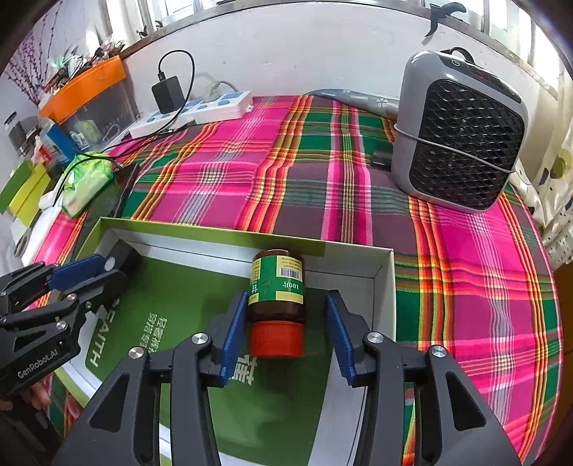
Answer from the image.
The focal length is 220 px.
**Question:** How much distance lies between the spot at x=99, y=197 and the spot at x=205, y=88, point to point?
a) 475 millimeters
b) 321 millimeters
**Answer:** b)

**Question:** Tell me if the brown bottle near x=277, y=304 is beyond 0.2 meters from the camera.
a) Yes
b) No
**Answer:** b)

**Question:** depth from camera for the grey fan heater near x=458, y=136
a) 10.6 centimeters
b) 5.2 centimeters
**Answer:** a)

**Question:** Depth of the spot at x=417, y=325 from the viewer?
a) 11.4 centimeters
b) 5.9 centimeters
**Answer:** a)

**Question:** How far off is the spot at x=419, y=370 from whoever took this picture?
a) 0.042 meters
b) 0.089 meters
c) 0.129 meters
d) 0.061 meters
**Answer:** d)

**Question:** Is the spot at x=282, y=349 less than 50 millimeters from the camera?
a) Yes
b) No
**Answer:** b)

